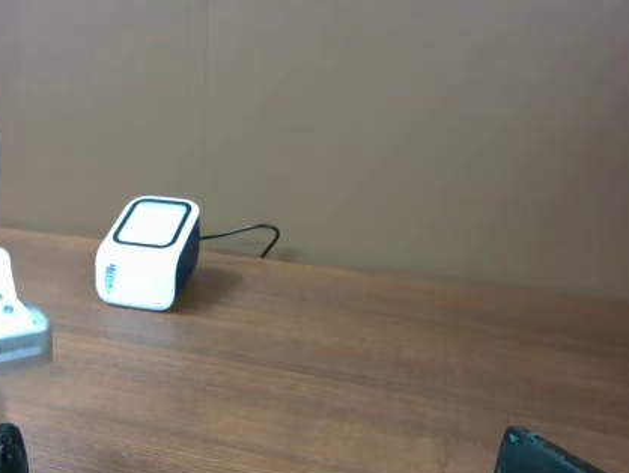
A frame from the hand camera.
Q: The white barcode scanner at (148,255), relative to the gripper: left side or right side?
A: Left
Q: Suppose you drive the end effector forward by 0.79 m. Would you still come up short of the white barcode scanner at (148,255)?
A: No
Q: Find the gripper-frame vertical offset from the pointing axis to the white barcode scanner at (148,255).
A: 0.126 m down
